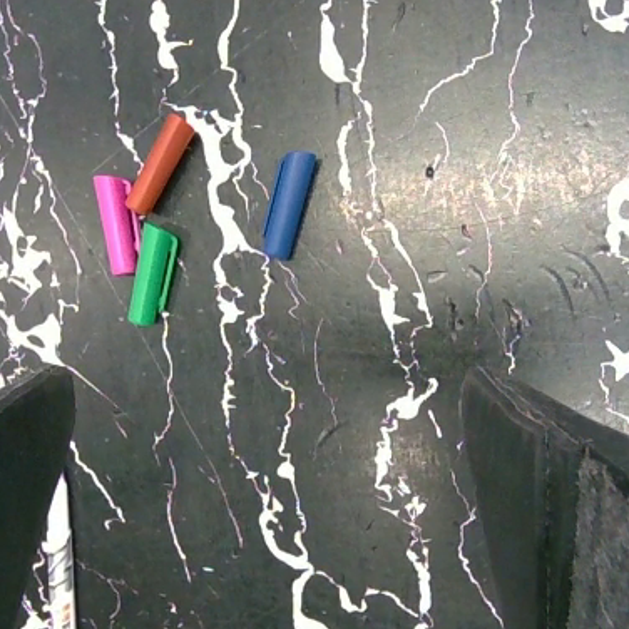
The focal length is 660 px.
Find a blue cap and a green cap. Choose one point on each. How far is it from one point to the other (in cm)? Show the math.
Blue cap: pixel (295, 176), depth ≈ 24.9 cm
Green cap: pixel (158, 251), depth ≈ 26.6 cm
Gap across the image ≈ 6.2 cm
Depth gap = 26.6 - 24.9 = 1.7 cm
Straight-line distance = √(gap across the image² + depth gap²) = √(6.2² + 1.7²) = 6.4 cm
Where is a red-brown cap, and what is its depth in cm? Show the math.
Position in the image: (176, 134)
Edge pixels: (138, 213), (182, 119)
Apparent size = √((182 - 138)² + (213 - 119)²) = 104 px
Physical size ≈ 4.1 cm
Distance from the camera = focal length · physical size / apparent size = 660 · 4.1 / 104 = 26.0 cm
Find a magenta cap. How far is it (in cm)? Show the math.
Position in the image: (121, 223)
Edge pixels: (112, 176), (130, 273)
Apparent size = √((130 - 112)² + (273 - 176)²) = 99 px
Physical size ≈ 4.0 cm
Distance from the camera = focal length · physical size / apparent size = 660 · 4.0 / 99 = 26.7 cm
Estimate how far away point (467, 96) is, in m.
0.243
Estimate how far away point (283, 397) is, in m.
0.267
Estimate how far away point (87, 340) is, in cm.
28.7
